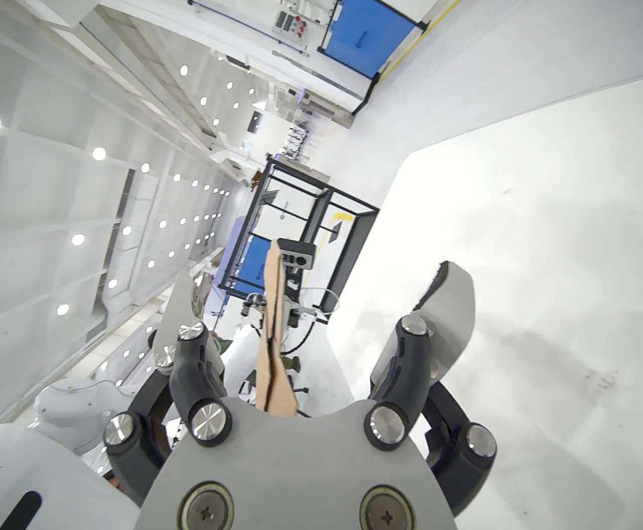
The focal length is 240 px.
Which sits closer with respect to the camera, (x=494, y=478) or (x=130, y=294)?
(x=494, y=478)

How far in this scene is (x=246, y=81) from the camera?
5113 millimetres

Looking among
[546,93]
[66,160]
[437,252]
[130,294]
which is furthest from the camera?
[130,294]

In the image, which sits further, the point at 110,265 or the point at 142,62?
the point at 110,265

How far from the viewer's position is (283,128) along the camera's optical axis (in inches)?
210.06

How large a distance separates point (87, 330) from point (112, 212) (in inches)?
81.75

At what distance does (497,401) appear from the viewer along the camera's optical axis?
0.834 ft

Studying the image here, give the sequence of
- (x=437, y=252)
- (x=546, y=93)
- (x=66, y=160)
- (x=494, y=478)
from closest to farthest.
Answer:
(x=494, y=478) → (x=437, y=252) → (x=546, y=93) → (x=66, y=160)

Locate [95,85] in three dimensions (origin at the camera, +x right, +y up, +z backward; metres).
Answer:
(-2.644, 2.184, -2.869)

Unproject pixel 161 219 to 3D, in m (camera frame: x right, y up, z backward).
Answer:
(-3.018, 0.786, -5.027)

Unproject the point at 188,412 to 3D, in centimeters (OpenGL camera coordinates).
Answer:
(-3.1, -4.2, -6.4)

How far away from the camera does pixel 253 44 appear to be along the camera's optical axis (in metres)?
3.070

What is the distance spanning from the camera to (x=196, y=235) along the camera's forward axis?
592.7 centimetres

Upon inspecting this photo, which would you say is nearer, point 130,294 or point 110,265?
point 110,265

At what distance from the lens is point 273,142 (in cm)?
543.5

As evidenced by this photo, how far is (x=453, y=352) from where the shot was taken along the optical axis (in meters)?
0.080

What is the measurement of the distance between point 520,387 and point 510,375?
0.015 metres

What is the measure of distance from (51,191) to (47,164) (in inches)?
13.04

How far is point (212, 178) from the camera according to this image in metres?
5.852

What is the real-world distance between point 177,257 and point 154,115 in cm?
309.9

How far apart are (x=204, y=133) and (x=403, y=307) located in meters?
6.185

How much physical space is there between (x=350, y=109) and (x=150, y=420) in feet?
14.129

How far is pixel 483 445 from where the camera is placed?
6.3cm
